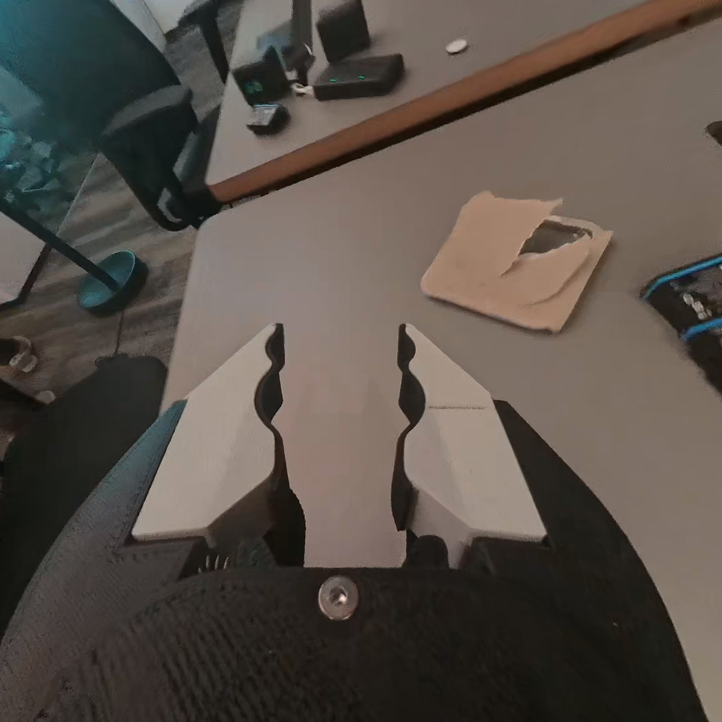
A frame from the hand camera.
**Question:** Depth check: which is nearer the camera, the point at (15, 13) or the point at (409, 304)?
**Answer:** point at (409, 304)

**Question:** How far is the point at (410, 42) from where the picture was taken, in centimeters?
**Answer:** 53.2

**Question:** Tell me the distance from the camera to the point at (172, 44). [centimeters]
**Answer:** 361.2

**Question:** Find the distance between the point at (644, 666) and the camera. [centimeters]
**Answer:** 4.9

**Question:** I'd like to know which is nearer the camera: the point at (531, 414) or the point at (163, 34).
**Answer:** point at (531, 414)

